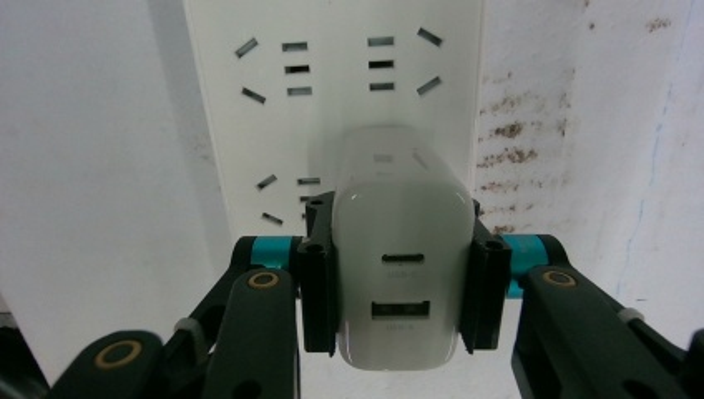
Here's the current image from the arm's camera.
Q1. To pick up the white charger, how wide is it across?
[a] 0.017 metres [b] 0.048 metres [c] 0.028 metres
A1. c

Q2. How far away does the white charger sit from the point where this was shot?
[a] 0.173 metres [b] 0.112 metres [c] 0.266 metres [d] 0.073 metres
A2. d

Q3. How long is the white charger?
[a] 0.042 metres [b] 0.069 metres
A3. b

